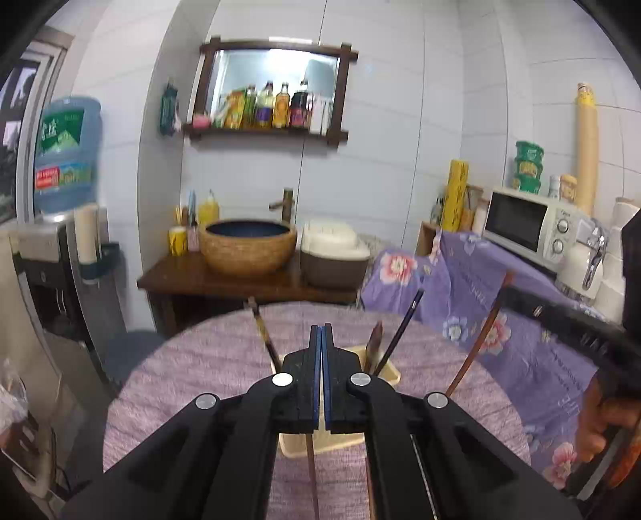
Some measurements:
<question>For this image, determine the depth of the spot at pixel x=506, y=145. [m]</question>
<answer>about 0.800 meters</answer>
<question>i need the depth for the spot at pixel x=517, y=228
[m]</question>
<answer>about 0.729 meters</answer>
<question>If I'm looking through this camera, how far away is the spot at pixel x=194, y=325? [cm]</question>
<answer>about 89.8 centimeters</answer>
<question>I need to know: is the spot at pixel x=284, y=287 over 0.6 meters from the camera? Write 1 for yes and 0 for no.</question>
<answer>1</answer>
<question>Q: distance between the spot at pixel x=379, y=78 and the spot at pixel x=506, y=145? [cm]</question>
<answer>about 71.0 centimeters</answer>
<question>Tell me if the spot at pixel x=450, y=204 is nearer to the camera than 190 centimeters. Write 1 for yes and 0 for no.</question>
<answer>1</answer>
